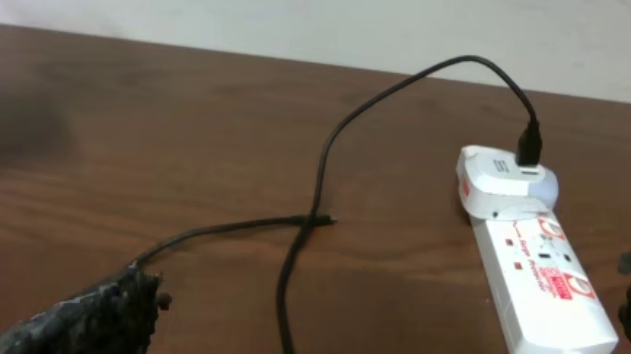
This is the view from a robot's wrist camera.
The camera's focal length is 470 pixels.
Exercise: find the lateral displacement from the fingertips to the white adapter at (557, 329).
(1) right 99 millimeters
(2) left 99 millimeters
1
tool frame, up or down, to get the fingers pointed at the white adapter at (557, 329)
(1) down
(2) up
1
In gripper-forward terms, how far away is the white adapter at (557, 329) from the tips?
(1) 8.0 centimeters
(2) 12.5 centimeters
2
